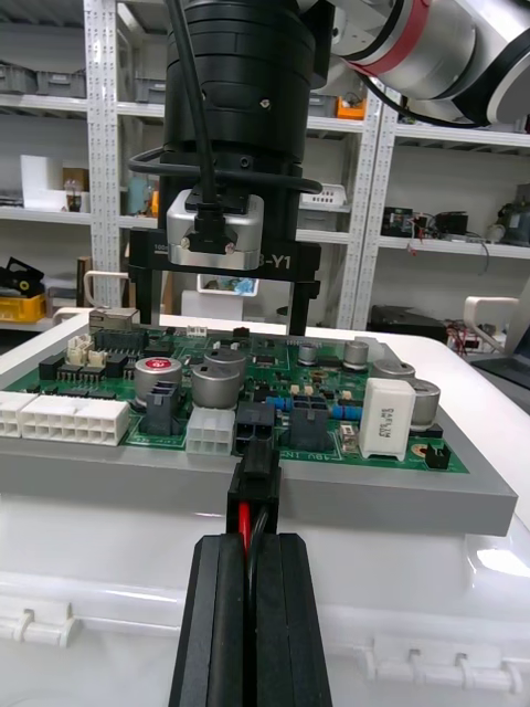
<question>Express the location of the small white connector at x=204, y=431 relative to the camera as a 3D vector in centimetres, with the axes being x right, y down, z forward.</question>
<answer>(-1.9, 2.6, 14.3)</answer>
